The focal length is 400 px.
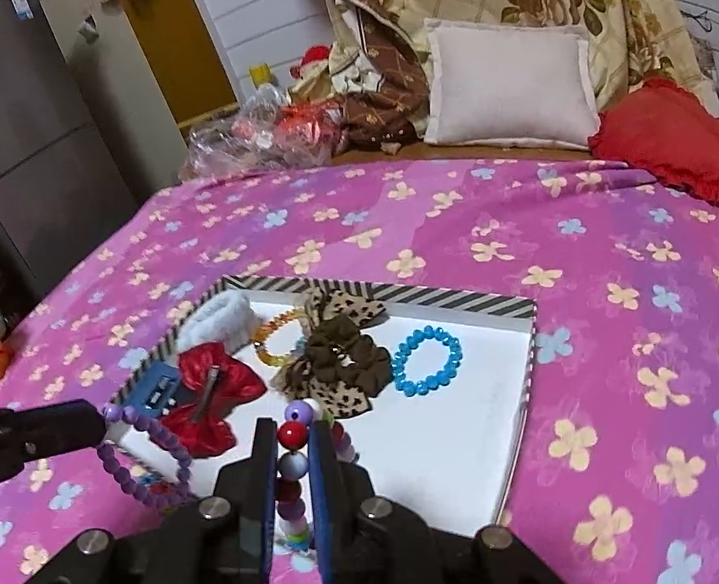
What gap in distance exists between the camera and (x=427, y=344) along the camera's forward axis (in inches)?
12.77

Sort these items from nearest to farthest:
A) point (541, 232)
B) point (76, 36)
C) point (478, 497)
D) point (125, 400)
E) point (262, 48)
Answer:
point (478, 497) → point (125, 400) → point (541, 232) → point (262, 48) → point (76, 36)

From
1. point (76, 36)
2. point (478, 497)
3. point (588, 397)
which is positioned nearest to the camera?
point (478, 497)

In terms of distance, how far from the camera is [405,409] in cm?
27.8

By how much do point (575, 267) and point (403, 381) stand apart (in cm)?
22.6

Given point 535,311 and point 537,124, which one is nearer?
point 535,311

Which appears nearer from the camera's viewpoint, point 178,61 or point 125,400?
point 125,400

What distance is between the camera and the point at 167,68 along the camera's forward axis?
119.0cm

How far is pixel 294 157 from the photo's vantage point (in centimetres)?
88.6

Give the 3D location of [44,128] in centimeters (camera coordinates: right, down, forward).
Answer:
(-107.9, -63.8, 97.9)

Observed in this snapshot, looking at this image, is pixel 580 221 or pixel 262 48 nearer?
pixel 580 221

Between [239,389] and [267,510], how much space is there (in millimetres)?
254

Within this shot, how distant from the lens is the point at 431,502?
0.216 m

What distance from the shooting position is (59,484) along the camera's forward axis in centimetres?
26.5

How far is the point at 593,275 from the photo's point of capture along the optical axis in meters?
0.349

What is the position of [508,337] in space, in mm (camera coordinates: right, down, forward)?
(125, 35, 309)

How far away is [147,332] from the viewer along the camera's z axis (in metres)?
0.440

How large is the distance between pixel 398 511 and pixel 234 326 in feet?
1.004

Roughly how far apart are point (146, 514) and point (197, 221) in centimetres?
59.6

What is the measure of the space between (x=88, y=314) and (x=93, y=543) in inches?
24.74

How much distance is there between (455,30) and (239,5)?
69.7 cm

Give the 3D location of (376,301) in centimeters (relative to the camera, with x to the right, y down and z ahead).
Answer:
(1.5, 0.9, 35.1)

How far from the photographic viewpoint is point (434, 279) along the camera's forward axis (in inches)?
15.75
